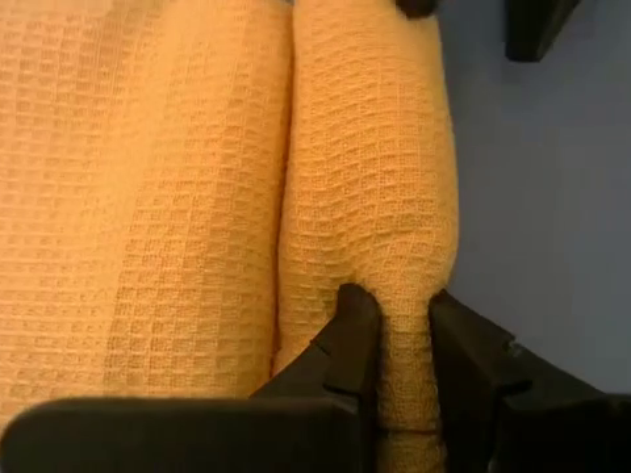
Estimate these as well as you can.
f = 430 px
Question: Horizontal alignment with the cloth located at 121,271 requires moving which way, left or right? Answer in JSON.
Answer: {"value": "left"}

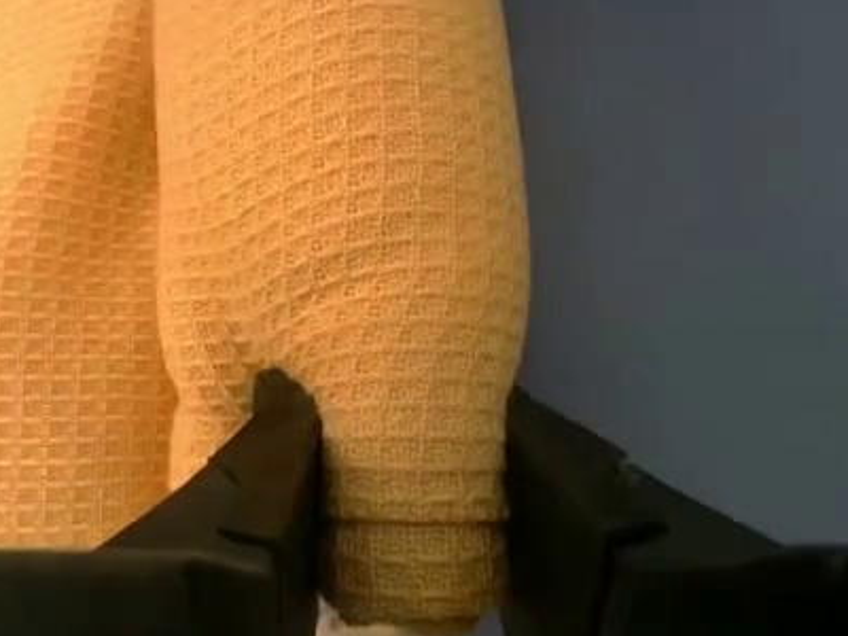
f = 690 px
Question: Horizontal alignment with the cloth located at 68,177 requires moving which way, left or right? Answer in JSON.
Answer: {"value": "left"}

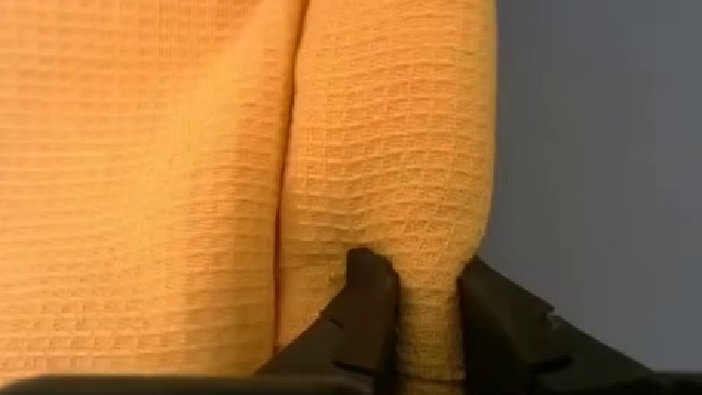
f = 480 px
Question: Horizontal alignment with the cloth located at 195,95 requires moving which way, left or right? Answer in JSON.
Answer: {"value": "left"}

